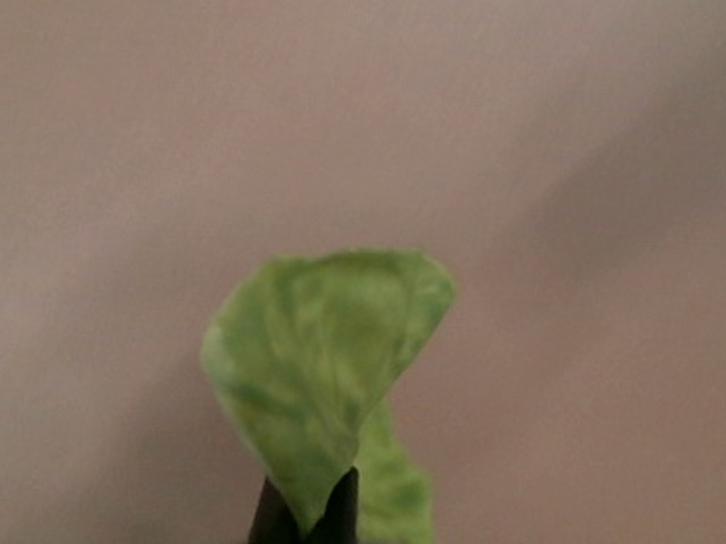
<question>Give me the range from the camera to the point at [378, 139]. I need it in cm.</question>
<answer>27.4 centimeters.</answer>
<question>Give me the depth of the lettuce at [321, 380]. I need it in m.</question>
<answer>0.166 meters.</answer>
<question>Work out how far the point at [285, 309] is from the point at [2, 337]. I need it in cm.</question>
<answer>17.1 centimeters.</answer>
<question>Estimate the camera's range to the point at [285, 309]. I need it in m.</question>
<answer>0.168 meters.</answer>
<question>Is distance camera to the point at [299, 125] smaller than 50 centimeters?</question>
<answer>Yes.</answer>
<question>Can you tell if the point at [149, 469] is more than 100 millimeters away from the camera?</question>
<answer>Yes.</answer>
